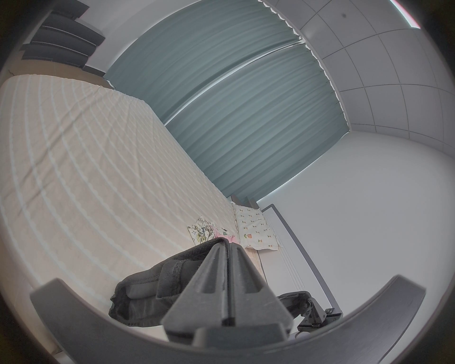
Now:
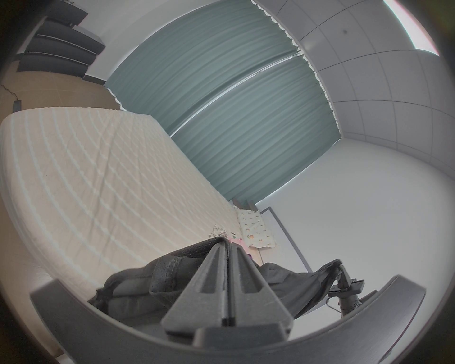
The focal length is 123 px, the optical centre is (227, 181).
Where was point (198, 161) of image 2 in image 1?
[194, 152]
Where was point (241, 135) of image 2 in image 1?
[241, 123]
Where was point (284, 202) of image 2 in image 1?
[288, 198]
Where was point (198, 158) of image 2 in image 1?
[194, 148]
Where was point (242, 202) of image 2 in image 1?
[242, 199]
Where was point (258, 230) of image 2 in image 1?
[258, 229]
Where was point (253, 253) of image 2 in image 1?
[251, 256]
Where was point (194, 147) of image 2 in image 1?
[190, 135]
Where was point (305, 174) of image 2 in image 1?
[312, 169]
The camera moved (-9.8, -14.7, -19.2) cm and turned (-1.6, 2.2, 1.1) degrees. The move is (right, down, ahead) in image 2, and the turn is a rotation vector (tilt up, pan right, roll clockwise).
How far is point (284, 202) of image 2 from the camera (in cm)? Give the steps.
Same point in image 1: (288, 198)
Lens distortion: too large to triangulate
Depth: about 178.2 cm
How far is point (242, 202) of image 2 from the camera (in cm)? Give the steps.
Same point in image 1: (242, 199)
Lens distortion: small
Corrected for the turn = (242, 199) rotated by (1.6, -2.2, -1.1) degrees = (237, 195)
Disparity in y = 195 - 202 = -7 px, too small to triangulate
Depth: about 220.4 cm
